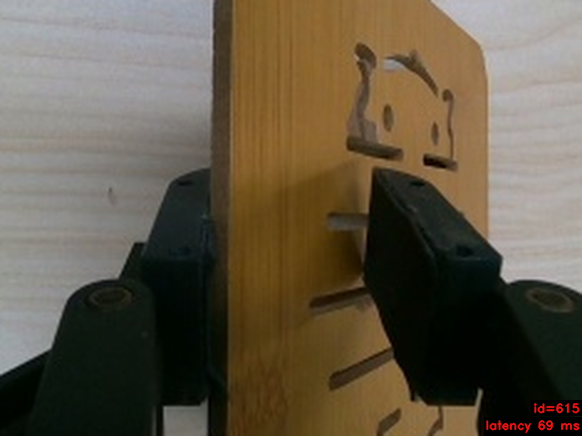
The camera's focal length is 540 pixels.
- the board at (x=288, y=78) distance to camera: 8 centimeters
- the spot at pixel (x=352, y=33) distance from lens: 10 centimeters
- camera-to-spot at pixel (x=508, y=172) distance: 20 centimeters
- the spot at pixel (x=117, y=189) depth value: 16 centimeters
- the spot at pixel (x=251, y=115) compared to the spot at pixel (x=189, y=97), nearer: the spot at pixel (x=251, y=115)
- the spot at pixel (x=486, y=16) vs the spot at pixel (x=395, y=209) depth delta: 10 centimeters
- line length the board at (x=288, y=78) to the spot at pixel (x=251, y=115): 1 centimeter
